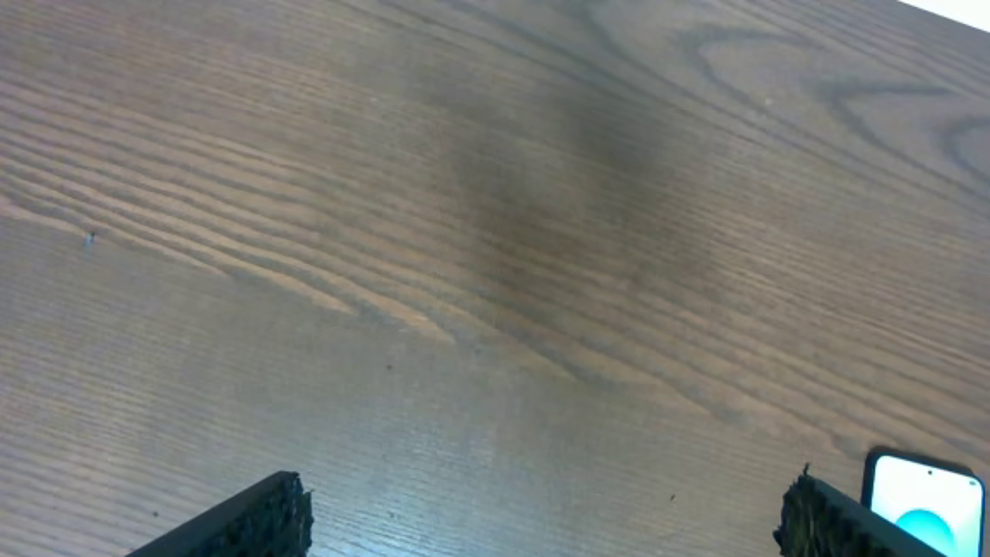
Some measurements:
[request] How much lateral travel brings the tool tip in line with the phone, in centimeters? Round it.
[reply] 23 cm to the right.
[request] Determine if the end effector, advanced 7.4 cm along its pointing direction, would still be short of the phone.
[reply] Yes.
